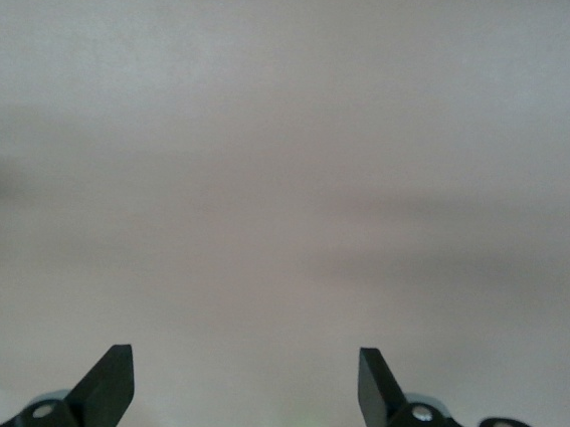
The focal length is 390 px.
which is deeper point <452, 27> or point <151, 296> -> point <151, 296>
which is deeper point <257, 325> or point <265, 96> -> point <257, 325>
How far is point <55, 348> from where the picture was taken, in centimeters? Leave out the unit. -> 62
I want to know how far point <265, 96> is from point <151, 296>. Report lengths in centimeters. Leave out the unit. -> 35
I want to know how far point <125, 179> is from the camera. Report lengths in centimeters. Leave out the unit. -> 55
